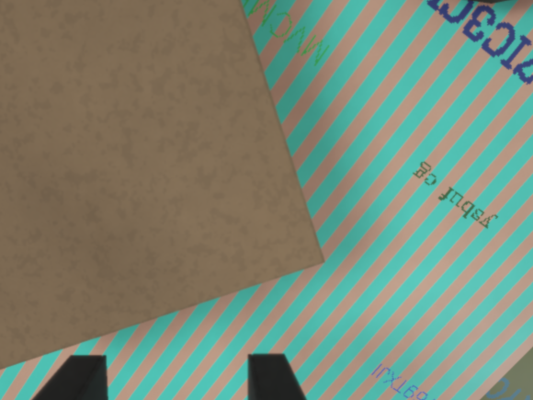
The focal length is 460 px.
- Work out how the tool tip must move in its own frame to touch the box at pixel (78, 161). Use centimetres. Format: JSON Count right and up and forward as positive.
- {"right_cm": -2.8, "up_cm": 6.0, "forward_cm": 1.5}
- Which way in the onboard image, up or down, gets the tool pointing at point (456, 266)? Format: JSON
- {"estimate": "up"}
- Is the fingertip distance to point (433, 265) shorter than 20 centimeters? Format: JSON
- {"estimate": true}
- how far from point (46, 87) are the gripper tips right now
Use centimetres. Format: JSON
- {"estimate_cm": 8.7}
- Right or left: which way to slide the gripper toward point (456, 266)? Format: JSON
- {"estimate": "right"}
- find the forward offset of point (456, 266) from the fingertips along the gripper's pointing direction
Use centimetres. Format: JSON
- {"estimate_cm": 7.6}
